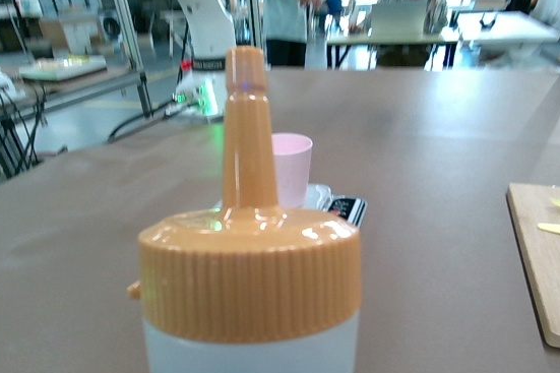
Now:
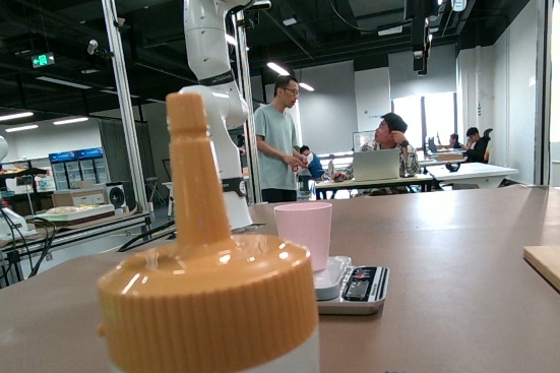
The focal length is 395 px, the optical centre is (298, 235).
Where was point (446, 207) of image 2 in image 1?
[457, 100]
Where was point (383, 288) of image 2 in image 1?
hidden
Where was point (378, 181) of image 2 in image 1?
[398, 38]
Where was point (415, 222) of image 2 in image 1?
[417, 120]
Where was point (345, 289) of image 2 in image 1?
hidden
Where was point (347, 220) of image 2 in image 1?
[347, 109]
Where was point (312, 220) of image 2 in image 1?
[290, 163]
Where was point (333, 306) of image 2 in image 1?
hidden
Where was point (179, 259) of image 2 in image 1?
moved
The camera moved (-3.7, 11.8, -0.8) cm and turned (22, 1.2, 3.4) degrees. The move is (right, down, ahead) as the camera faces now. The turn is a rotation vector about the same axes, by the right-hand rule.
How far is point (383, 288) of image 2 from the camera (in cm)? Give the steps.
Same point in image 1: hidden, so can't triangulate
Depth by eye ≈ 48.2 cm
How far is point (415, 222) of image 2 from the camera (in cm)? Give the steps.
Same point in image 1: (417, 120)
Lens distortion: small
Without the rotation = (417, 120) rotated by (-22, -1.2, -3.4) degrees = (401, 269)
Parallax in y = 269 − 222 = 47 px
Pixels from centre = 269 − 235 = 34 px
Depth = (focal length × move down − pixels from centre × move ahead) ÷ parallax = (395 × 11.8 − 34 × (-0.8)) ÷ 47 = (4661 − (-27.2)) ÷ 47 = 4688.2 ÷ 47 = 99.7 cm
